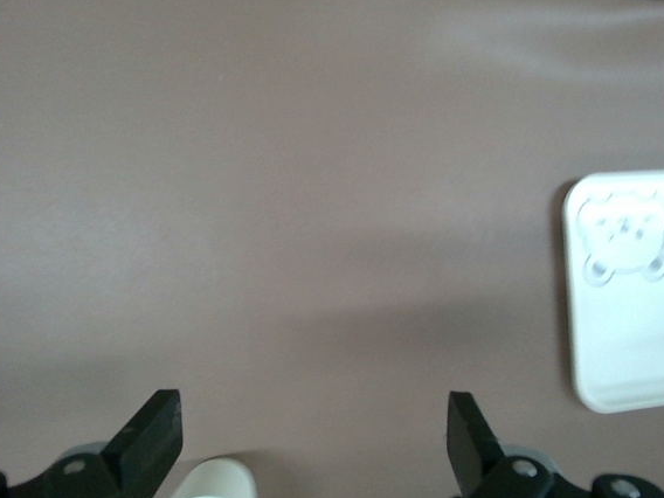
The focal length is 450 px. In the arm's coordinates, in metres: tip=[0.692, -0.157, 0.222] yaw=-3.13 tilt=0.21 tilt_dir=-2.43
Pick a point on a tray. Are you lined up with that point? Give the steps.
Tray: pixel (642, 310)
Going straight down, the gripper lands at: (289, 330)
Error right in the picture: about 0.340 m
Error up in the picture: about 0.004 m
Picture right, in the arm's axes = (cos(yaw), sin(yaw)) = (cos(-3.13), sin(-3.13)) = (-1.000, -0.012)
Picture up, in the arm's axes = (-sin(yaw), cos(yaw)) = (0.012, -1.000)
Move = error right * picture right + error up * picture up = 0.340 * (-1.000, -0.012) + 0.004 * (0.012, -1.000) = (-0.340, -0.008) m
New position = tip + move = (0.692, -0.157) + (-0.340, -0.008) = (0.352, -0.165) m
Distance to move = sqrt((-0.340)^2 + (-0.008)^2) = 0.340 m
Lined up (within 0.02 m)? 0.340 >= 0.02, so no
